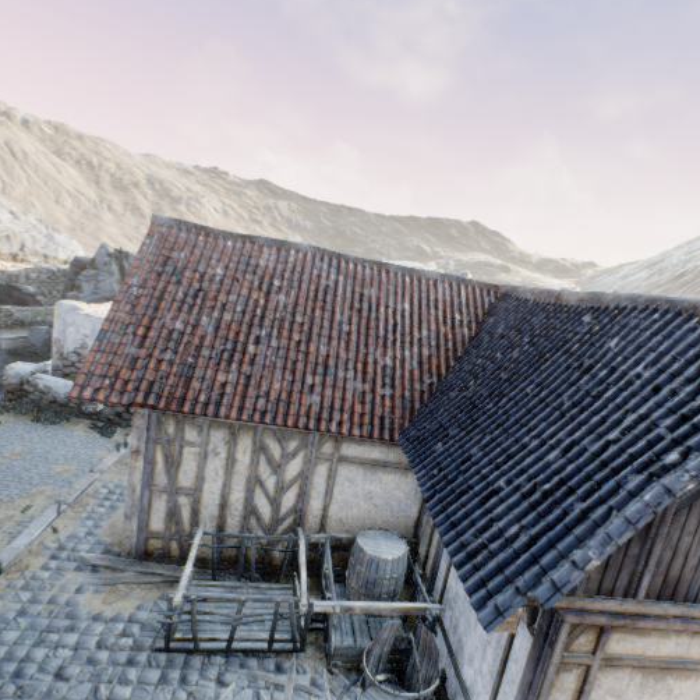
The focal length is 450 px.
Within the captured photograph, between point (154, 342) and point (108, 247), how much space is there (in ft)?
65.2

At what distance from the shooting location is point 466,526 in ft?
15.5

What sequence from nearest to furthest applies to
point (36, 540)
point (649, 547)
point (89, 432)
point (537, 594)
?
point (537, 594), point (649, 547), point (36, 540), point (89, 432)

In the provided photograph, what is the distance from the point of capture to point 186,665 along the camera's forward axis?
613 centimetres

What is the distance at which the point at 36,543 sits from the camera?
8.13 meters

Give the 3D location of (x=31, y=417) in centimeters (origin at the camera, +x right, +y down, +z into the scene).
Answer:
(-902, 196, 1321)

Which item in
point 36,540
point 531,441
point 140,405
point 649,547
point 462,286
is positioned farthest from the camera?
point 462,286

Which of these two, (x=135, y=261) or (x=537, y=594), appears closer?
(x=537, y=594)

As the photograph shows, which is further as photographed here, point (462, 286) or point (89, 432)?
point (89, 432)

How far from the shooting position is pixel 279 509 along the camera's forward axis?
26.3ft

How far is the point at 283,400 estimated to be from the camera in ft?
25.7

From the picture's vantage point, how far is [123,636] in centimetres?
646

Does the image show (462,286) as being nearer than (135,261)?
No

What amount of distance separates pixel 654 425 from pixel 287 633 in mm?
5967

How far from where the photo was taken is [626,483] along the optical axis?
3.77m

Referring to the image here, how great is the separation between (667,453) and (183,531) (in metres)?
7.50

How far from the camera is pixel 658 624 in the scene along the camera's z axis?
4043 mm

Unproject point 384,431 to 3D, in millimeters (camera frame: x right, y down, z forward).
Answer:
(623, 1456, 7801)

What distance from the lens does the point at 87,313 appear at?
1391cm

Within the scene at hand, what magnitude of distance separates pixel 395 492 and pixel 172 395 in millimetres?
4271

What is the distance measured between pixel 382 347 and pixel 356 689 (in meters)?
5.63

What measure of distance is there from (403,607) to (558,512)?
347cm

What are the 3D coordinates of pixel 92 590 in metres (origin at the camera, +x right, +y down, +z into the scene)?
(-4.09, 3.86, 7.23)
